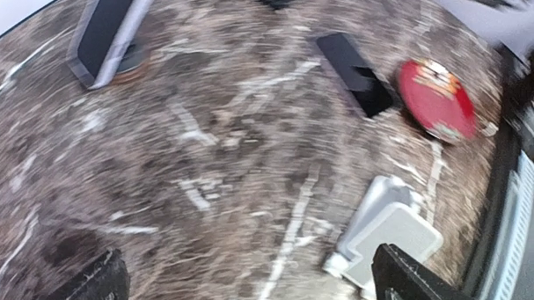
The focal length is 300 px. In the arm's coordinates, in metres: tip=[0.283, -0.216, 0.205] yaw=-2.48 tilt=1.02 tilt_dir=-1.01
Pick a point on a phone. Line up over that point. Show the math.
Phone: pixel (116, 10)
Going straight down, the gripper lands at: (219, 281)
Offset right in the image ≈ -0.126 m
Offset up in the image ≈ 0.247 m
Image right, in the arm's axes = (cos(yaw), sin(yaw)) = (cos(-2.48), sin(-2.48)) = (-0.789, -0.614)
Image up, in the arm's axes = (-sin(yaw), cos(yaw)) = (0.614, -0.789)
Move = offset right * image right + offset up * image up = -0.126 * (-0.789, -0.614) + 0.247 * (0.614, -0.789) = (0.251, -0.118) m
Target = tip + move = (0.283, -0.216) + (0.251, -0.118) = (0.534, -0.334) m
Length of the move = sqrt(0.251^2 + (-0.118)^2) = 0.277 m
Lined up before the move (within 0.02 m)? 0.277 >= 0.02, so no
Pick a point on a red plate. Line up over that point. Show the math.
Red plate: pixel (435, 98)
Going straight down, the gripper lands at: (219, 281)
Offset right in the image ≈ 0.326 m
Offset up in the image ≈ 0.233 m
Image right, in the arm's axes = (cos(yaw), sin(yaw)) = (cos(-2.48), sin(-2.48)) = (-0.789, -0.614)
Image up, in the arm's axes = (-sin(yaw), cos(yaw)) = (0.614, -0.789)
Move = offset right * image right + offset up * image up = 0.326 * (-0.789, -0.614) + 0.233 * (0.614, -0.789) = (-0.114, -0.384) m
Target = tip + move = (0.283, -0.216) + (-0.114, -0.384) = (0.169, -0.600) m
Length of the move = sqrt((-0.114)^2 + (-0.384)^2) = 0.401 m
Lined up before the move (within 0.02 m)? 0.401 >= 0.02, so no
